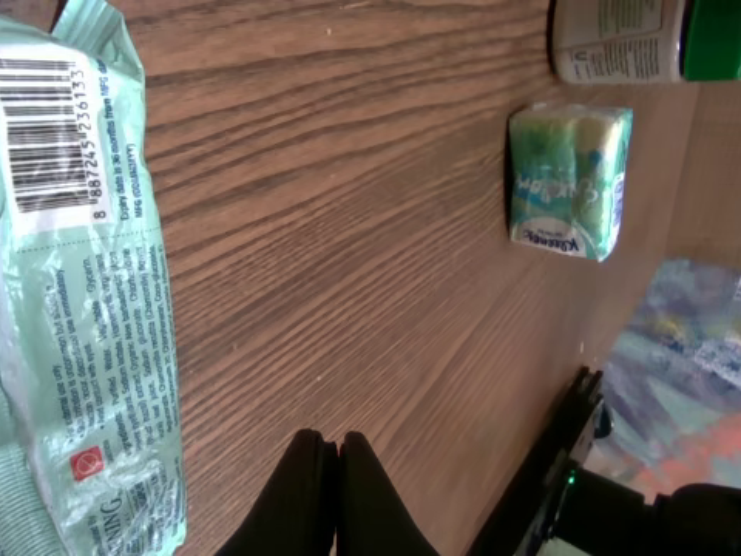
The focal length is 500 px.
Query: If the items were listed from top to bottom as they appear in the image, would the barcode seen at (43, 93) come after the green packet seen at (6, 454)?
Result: no
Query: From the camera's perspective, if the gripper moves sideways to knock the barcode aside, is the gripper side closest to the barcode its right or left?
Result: left
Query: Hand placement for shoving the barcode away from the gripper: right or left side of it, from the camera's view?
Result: right
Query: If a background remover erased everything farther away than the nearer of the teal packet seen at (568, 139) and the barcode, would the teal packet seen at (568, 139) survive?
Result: no
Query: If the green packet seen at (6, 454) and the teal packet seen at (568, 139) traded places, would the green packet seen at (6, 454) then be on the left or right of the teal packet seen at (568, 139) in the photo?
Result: right
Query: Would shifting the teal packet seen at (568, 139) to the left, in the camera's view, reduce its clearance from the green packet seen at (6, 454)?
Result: yes
